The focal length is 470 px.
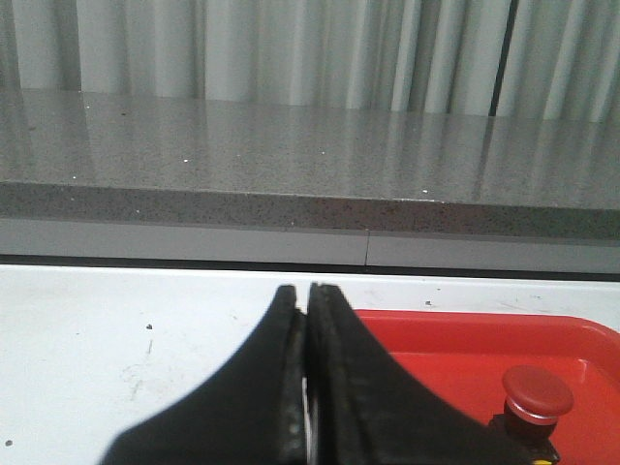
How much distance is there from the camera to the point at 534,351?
423 millimetres

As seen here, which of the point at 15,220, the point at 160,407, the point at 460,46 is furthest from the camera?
the point at 460,46

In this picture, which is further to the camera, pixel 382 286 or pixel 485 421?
pixel 382 286

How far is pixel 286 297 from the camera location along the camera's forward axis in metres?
0.11

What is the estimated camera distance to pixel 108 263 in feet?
1.77

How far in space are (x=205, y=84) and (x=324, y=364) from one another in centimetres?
103.0

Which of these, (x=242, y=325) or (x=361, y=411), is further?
(x=242, y=325)

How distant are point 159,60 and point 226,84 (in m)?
0.14

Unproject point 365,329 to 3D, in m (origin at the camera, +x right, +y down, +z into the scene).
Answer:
(0.011, 0.024, 0.095)

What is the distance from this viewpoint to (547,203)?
537mm

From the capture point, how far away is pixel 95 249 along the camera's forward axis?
21.00 inches

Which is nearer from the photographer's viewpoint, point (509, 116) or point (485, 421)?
point (485, 421)

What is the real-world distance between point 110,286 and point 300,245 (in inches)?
8.10

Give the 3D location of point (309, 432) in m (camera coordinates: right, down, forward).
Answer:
(0.000, 0.038, 0.082)

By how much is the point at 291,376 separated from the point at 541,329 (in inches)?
16.07

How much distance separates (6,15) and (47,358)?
0.86 m

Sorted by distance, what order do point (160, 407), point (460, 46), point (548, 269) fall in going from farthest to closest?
point (460, 46) → point (548, 269) → point (160, 407)

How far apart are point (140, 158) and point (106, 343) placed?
26.6 centimetres

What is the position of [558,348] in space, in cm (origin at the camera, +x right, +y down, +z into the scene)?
(21.9, 12.1, 42.4)

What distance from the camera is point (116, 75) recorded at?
3.353 ft

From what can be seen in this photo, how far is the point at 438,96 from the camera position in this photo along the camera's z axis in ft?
3.32

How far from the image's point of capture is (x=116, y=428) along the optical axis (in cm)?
32.6

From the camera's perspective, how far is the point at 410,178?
59.4 cm
